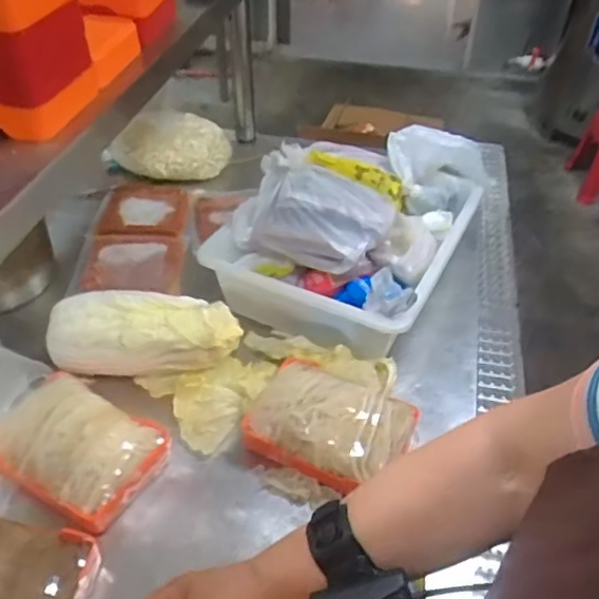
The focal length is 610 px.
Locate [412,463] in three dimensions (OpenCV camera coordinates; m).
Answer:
(0.081, 0.116, 0.436)

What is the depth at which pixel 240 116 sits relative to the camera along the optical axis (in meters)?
1.235

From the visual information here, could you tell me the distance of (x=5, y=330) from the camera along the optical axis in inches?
32.24

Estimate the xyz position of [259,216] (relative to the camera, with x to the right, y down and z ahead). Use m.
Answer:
(-0.052, -0.108, 0.801)

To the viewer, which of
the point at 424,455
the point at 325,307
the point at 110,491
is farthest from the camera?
the point at 325,307

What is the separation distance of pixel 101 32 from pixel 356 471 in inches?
22.70

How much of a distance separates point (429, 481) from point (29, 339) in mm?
619

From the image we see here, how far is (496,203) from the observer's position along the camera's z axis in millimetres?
2531

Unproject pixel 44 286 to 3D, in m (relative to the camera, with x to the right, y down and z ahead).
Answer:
(-0.369, -0.019, 0.890)

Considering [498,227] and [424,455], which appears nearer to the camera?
[424,455]

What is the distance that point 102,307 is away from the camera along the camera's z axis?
0.700 metres

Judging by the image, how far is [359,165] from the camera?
2.704ft

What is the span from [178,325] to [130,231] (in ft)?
1.077

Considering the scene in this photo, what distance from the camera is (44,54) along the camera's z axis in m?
0.542

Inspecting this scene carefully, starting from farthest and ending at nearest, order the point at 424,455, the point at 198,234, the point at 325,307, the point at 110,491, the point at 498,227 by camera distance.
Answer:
the point at 498,227
the point at 198,234
the point at 325,307
the point at 110,491
the point at 424,455

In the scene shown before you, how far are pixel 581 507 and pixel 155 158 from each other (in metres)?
0.908

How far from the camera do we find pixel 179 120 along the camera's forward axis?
1.082m

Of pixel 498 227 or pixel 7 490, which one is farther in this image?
pixel 498 227

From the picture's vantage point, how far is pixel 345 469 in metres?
0.616

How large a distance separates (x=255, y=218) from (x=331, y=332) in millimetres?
183

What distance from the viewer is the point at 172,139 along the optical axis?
1.074m

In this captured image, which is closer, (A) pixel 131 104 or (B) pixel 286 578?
(B) pixel 286 578

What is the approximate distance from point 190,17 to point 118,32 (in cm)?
30.1
